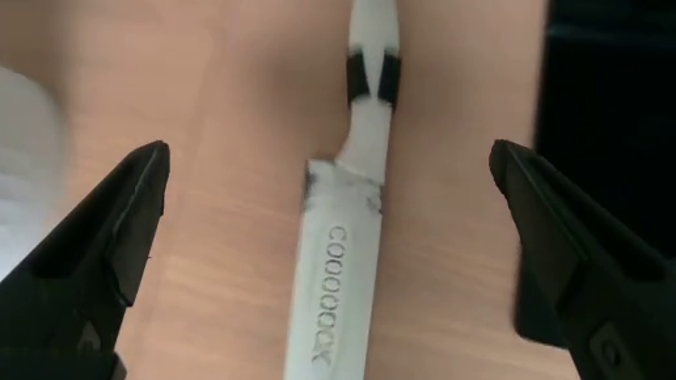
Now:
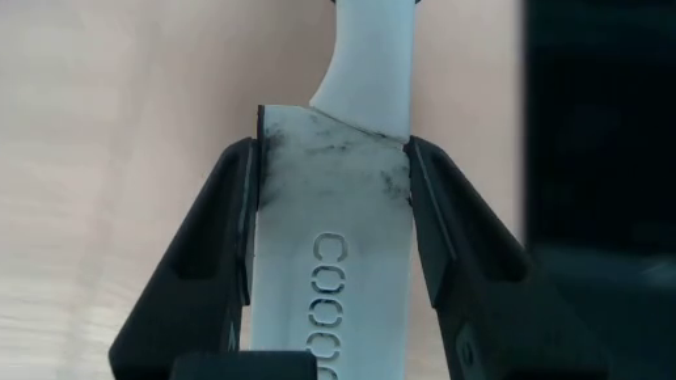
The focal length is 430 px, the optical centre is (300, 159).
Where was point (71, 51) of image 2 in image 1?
[156, 50]
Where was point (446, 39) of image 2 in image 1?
[473, 42]
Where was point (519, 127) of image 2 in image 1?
[534, 122]
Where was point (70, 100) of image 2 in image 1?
[155, 90]
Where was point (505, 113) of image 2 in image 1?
[522, 109]
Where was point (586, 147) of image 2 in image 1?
[596, 142]
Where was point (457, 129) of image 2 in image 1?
[477, 122]
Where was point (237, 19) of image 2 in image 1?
[291, 23]
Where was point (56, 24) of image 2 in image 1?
[146, 27]
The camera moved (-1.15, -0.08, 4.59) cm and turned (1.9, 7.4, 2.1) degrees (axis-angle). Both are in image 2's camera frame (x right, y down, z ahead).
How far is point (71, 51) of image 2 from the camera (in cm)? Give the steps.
Same point in image 1: (156, 50)
Lens distortion: small
Corrected for the turn = (156, 50) rotated by (-1.9, -7.4, -2.1) degrees = (89, 66)
Shift in x = 89 − 71 = 18 px
Pixels from centre = 89 − 300 = -211 px
Depth = (focal length × move right − pixels from centre × move ahead) ÷ shift = (430 × (-1.15) − (-211) × 4.59) ÷ 18 = (-494.5 − (-968.49)) ÷ 18 = 473.99 ÷ 18 = 26.3 cm
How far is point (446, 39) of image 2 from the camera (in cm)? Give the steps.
Same point in image 1: (473, 42)
Lens distortion: small
Corrected for the turn = (473, 42) rotated by (-1.9, -7.4, -2.1) degrees = (406, 57)
Shift in x = 406 − 446 = -40 px
Pixels from centre = 406 − 300 = 106 px
Depth = (focal length × move right − pixels from centre × move ahead) ÷ shift = (430 × (-1.15) − 106 × 4.59) ÷ (-40) = (-494.5 − 486.54) ÷ (-40) = -981.04 ÷ (-40) = 24.5 cm
